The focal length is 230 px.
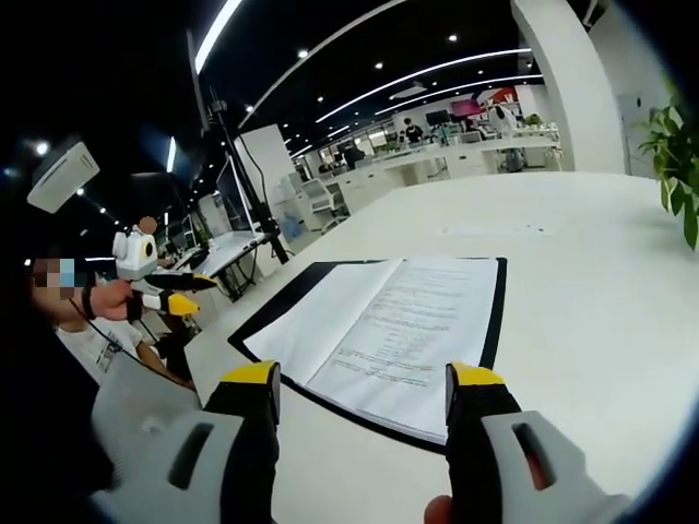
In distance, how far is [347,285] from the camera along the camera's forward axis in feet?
1.485

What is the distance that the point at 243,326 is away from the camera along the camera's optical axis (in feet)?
1.511

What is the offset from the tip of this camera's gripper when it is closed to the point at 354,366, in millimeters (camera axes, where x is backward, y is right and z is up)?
(-138, -9, -59)

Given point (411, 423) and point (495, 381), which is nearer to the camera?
point (495, 381)

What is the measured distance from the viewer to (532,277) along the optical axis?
0.274m

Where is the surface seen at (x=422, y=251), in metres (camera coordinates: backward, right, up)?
(-0.473, 0.134, 0.033)

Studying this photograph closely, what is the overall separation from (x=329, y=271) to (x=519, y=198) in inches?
22.74

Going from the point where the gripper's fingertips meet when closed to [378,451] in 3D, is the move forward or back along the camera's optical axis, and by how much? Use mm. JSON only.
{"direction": "forward", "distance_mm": 38}

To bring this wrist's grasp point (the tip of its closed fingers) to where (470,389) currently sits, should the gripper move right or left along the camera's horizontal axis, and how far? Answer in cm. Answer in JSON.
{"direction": "right", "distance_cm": 4.2}

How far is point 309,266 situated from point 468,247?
409 mm

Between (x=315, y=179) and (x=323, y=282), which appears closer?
(x=323, y=282)

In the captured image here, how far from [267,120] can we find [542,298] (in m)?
5.490

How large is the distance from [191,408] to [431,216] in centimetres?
73.6

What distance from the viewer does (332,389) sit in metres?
0.241

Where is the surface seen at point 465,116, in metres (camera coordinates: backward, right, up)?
(-3.700, 2.249, 3.167)

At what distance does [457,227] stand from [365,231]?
0.300 meters

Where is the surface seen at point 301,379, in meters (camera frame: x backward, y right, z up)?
(-0.270, -0.074, -0.147)

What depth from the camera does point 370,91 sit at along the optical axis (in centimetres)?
423.1

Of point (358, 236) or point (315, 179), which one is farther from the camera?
point (315, 179)

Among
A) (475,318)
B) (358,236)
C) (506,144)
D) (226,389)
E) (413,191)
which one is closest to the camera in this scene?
(226,389)

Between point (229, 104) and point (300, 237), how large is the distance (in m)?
2.815

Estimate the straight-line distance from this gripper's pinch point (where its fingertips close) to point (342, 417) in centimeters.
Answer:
13.3

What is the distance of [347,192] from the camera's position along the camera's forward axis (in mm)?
2989

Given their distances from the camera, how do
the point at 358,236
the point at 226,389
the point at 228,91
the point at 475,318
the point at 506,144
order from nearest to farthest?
1. the point at 226,389
2. the point at 475,318
3. the point at 358,236
4. the point at 506,144
5. the point at 228,91

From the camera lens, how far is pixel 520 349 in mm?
195

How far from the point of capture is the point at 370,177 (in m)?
2.656

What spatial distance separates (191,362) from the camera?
15.47 inches
